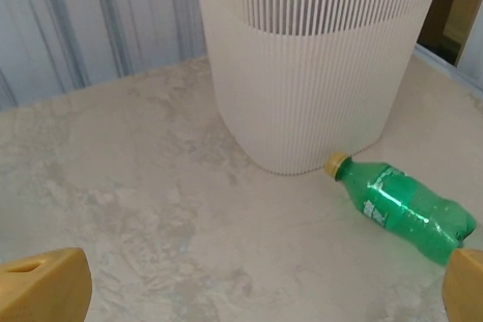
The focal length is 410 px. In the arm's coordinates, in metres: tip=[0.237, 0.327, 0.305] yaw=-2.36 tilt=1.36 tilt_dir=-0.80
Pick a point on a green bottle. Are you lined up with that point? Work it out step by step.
Green bottle: at (406, 209)
Going straight down, the gripper lands: below the image
Offset right in the image ≈ 0.145 m
Offset up in the image ≈ 0.208 m
Image right, in the arm's axes = (cos(yaw), sin(yaw)) = (cos(-2.36), sin(-2.36)) = (-0.710, -0.704)
Image up, in the arm's axes = (-sin(yaw), cos(yaw)) = (0.704, -0.710)
Move = offset right × image right + offset up × image up = 0.145 × (-0.710, -0.704) + 0.208 × (0.704, -0.710) = (0.043, -0.250) m
Target = tip + move = (0.237, 0.327) + (0.043, -0.250) = (0.280, 0.077) m
Distance to move = √(0.043² + (-0.250)²) = 0.254 m
Lined up (within 0.02 m)? 0.254 ≥ 0.02, so no
